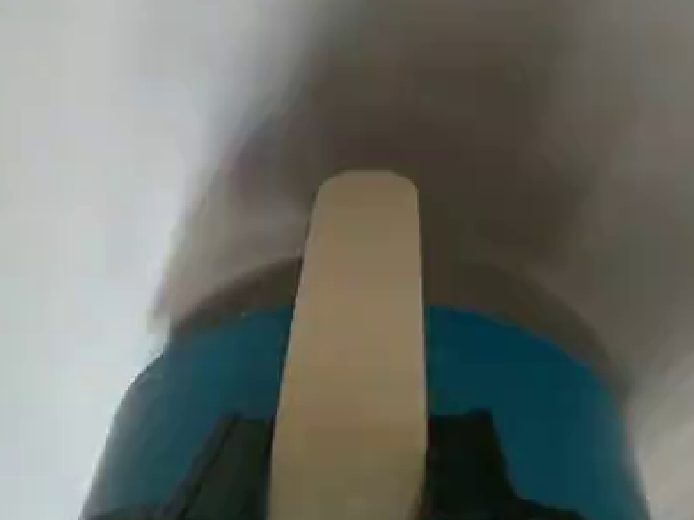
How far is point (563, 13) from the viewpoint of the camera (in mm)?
200

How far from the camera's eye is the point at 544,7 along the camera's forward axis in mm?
199

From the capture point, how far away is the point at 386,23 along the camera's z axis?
206mm

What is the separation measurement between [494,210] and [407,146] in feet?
0.137

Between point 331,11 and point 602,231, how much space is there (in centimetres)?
12.8

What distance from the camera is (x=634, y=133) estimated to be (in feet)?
0.735

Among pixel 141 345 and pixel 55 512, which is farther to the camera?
pixel 55 512

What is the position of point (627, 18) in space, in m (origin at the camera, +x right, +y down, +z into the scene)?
(0.085, -0.073, 0.199)

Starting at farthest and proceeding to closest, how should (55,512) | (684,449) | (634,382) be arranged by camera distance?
(55,512) > (684,449) > (634,382)

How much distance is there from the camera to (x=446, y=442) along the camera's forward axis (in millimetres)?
128

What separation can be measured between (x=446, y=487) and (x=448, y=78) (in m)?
0.141

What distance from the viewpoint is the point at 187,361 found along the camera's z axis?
24.7 centimetres

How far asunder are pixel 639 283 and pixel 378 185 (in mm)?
130

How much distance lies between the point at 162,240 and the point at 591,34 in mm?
171

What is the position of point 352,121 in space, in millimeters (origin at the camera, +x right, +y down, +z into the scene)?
(2, -46, 229)

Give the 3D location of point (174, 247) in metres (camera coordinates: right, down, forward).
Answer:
(-0.066, -0.005, 0.269)

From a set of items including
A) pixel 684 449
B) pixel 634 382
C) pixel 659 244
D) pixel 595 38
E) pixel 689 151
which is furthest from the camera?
pixel 684 449

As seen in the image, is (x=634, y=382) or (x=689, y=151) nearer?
(x=689, y=151)

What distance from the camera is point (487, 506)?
0.108 meters

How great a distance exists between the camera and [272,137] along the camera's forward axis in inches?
9.26

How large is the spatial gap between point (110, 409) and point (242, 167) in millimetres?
157

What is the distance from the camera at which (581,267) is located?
0.263 meters

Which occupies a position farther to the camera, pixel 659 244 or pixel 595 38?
pixel 659 244
